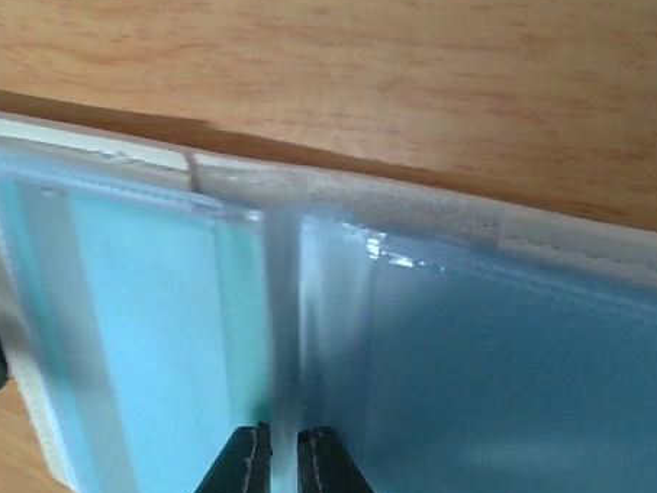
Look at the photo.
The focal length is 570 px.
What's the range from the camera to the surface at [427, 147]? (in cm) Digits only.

7.1

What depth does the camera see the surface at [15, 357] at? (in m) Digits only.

0.126

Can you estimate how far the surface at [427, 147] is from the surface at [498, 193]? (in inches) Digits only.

0.4

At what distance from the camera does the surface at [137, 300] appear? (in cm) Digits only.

9.5

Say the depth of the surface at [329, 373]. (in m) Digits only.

0.086

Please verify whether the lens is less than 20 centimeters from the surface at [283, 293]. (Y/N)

Y.

